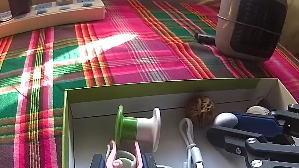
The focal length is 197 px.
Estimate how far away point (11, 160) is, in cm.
14.3
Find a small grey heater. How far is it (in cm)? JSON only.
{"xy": [249, 17], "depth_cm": 21.0}
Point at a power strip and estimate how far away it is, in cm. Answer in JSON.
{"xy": [45, 16], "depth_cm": 29.1}
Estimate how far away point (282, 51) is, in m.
0.34
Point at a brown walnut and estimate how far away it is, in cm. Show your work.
Location: (200, 112)
Edges: (200, 95), (200, 127)
Apparent span = 127 - 95 = 32 px
Real span: about 2.8 cm
Distance from the camera = focal length * real span / apparent span = 197 * 2.8 / 32 = 17.2 cm
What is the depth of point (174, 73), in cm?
22.7
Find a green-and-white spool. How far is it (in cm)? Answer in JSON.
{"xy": [141, 129], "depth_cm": 13.7}
